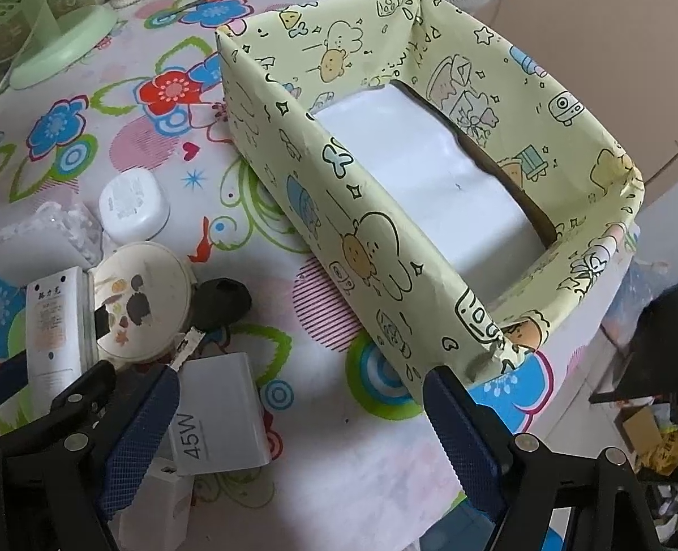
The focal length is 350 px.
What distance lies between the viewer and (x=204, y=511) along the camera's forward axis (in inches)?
5.78

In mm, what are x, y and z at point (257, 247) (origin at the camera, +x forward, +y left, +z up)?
(203, 48, 17)

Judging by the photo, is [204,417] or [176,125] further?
[176,125]

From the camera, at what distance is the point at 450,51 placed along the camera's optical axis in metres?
0.189

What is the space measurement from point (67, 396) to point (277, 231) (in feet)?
0.488

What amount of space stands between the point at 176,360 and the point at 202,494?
0.254 ft

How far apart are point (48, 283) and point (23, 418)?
0.320 feet

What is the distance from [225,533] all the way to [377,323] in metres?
0.141

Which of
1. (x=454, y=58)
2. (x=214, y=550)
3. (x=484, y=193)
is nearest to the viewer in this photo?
(x=214, y=550)

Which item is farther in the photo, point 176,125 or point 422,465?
point 176,125

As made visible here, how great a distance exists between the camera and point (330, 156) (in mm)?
111

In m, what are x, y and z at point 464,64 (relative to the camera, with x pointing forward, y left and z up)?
(0.188, -0.086, 0.137)

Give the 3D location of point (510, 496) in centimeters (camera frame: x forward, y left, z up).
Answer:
(5.8, -3.9, -4.7)

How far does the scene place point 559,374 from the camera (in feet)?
0.635

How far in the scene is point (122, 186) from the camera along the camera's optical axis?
18.8cm

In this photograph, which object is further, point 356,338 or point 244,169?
point 244,169

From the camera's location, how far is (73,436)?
0.060m

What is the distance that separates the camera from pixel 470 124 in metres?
0.215

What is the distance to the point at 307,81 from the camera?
0.644 ft

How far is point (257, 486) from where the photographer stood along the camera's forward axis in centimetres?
15.6

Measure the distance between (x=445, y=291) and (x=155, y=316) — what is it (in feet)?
0.501

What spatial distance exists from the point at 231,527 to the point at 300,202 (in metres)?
0.174

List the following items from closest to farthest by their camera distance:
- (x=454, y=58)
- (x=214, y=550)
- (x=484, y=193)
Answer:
1. (x=214, y=550)
2. (x=454, y=58)
3. (x=484, y=193)
